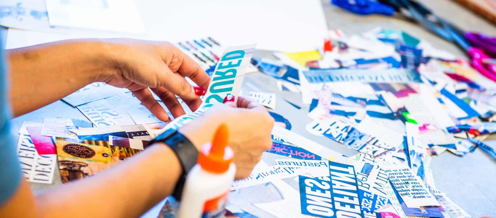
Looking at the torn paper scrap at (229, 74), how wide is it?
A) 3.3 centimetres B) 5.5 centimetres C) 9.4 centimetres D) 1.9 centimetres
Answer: A)
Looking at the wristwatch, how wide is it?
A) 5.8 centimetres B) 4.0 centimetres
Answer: B)
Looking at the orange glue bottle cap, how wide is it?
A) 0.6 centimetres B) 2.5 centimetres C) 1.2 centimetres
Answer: B)
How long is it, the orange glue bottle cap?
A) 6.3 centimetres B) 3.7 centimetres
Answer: B)
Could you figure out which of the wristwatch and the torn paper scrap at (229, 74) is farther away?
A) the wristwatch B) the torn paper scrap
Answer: B)
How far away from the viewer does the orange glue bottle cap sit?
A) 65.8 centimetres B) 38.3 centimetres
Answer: B)
